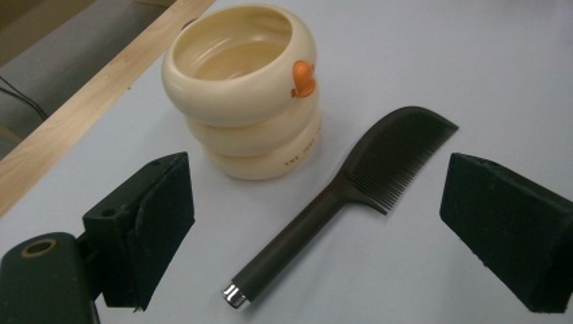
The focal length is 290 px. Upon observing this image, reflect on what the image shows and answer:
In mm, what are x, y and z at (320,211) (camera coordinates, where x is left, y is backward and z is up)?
(-24, -200, -34)

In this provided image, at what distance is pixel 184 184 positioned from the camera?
0.091 metres

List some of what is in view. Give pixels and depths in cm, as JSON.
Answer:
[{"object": "cream ringed duck cup", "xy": [246, 88], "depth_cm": 16.1}]

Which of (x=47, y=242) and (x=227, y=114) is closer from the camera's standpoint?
(x=47, y=242)

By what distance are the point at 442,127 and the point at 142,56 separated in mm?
379

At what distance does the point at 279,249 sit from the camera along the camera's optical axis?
0.610 ft

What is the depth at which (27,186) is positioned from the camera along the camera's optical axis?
0.969 ft

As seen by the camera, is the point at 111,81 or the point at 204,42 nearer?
the point at 204,42

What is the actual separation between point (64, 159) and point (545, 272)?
0.355m

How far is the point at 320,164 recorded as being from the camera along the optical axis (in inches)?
9.35

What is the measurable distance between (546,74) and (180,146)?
33.0 cm

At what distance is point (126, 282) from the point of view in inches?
2.64

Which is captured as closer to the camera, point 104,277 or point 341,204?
point 104,277

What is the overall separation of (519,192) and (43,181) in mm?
352

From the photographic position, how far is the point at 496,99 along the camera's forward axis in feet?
0.806

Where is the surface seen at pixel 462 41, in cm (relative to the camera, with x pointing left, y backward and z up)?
(-17.8, -29.0, 12.0)

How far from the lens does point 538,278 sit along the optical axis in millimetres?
67

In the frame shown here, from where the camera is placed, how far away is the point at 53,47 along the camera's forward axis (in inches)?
66.17
